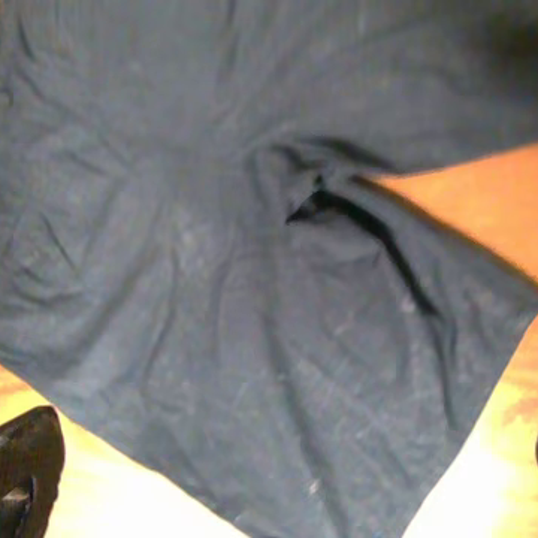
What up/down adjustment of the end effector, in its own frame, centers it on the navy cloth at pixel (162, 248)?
It's 0.080 m down in the gripper's frame.
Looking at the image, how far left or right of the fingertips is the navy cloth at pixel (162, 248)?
0.111 m left, roughly.
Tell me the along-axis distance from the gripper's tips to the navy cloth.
Roughly 0.293 m ahead of the tips.
